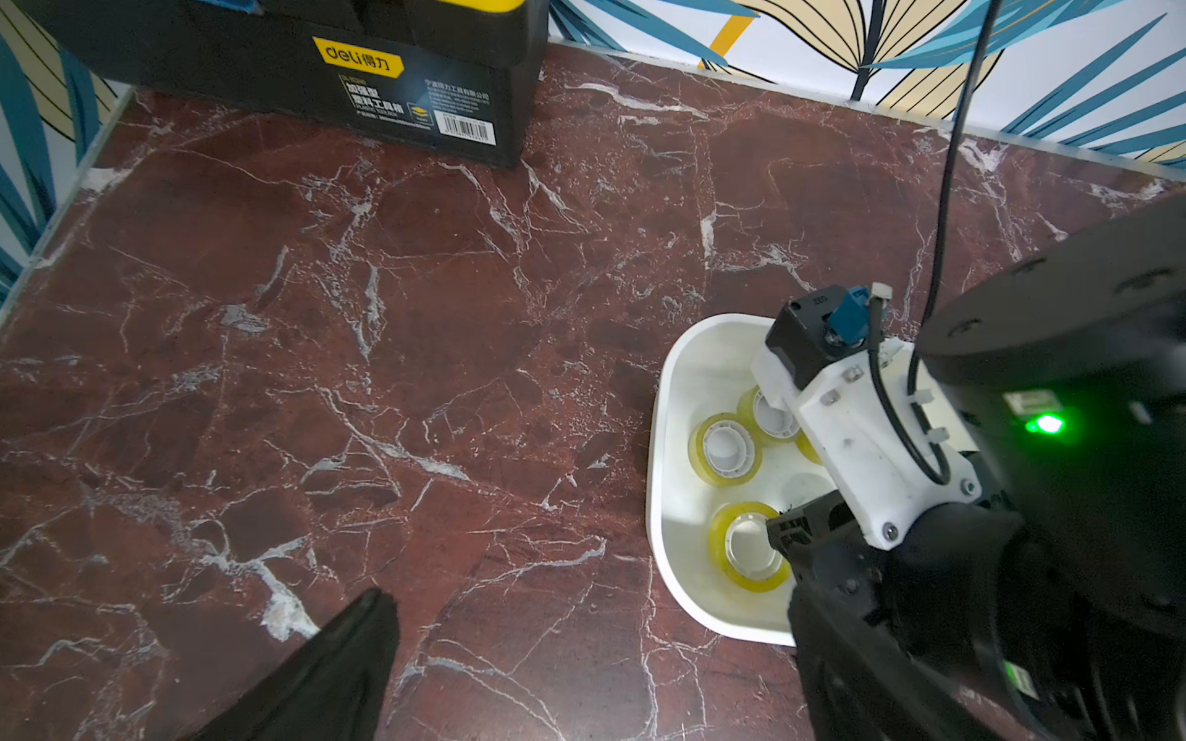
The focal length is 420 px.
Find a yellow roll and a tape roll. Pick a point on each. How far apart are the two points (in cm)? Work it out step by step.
Yellow roll: pixel (772, 423), depth ~ 29.0 cm
Tape roll: pixel (723, 449), depth ~ 28.2 cm
Offset in the image plane ~ 4.0 cm
Depth offset = 29.0 - 28.2 = 0.8 cm
Straight-line distance = sqrt(offset in the image plane**2 + depth offset**2) = sqrt(4.0**2 + 0.8**2) = 4.1 cm
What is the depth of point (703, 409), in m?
0.299
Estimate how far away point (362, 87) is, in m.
0.281
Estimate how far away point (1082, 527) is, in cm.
8.2
